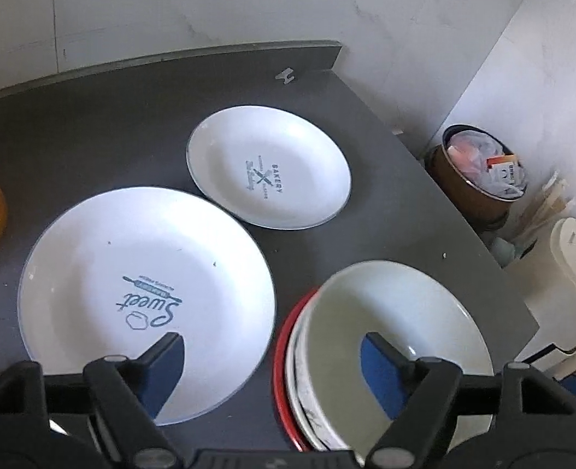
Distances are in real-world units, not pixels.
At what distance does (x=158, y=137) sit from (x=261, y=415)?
313mm

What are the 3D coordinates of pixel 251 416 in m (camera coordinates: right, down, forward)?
(-0.029, 0.144, 0.299)

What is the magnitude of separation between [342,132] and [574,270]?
43.8 centimetres

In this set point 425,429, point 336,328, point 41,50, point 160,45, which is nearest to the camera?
point 425,429

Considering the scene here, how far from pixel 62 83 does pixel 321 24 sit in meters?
0.374

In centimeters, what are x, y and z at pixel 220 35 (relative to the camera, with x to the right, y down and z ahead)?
(-8.5, -25.6, 47.6)

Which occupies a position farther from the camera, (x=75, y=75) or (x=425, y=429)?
(x=75, y=75)

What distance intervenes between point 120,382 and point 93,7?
1.357ft

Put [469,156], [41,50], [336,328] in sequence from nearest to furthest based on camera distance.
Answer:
[336,328]
[41,50]
[469,156]

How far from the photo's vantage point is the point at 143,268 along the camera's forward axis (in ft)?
1.102

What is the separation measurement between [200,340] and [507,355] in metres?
0.340

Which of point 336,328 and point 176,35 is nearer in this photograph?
point 336,328

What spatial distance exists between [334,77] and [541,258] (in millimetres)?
458

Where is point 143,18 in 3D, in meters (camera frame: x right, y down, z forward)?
(-0.161, -0.245, 0.394)

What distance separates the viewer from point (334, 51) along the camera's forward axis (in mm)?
593

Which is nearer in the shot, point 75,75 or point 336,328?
point 336,328

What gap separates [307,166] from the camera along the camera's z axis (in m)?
0.459

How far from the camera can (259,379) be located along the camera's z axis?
31.8cm

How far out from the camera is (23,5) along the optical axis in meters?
0.292

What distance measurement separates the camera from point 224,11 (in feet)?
1.466

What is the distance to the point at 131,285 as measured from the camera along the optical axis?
32.5 centimetres

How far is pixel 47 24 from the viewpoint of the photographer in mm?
328

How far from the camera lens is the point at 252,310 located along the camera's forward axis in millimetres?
325
